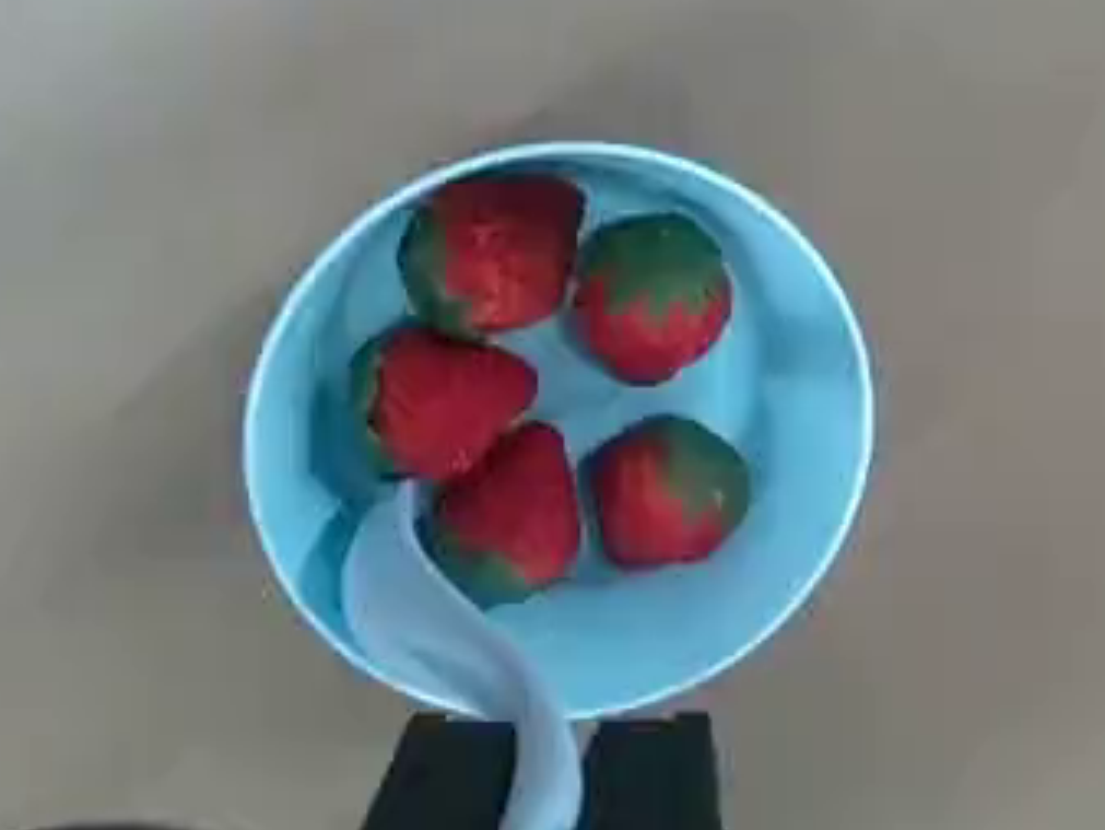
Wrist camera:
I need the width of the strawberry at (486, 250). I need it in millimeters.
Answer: 33 millimeters
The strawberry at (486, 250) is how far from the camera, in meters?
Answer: 0.237 meters
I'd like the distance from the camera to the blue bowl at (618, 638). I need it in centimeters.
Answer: 27.3 centimeters
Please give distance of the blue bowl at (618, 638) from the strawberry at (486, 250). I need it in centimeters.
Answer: 9.0 centimeters
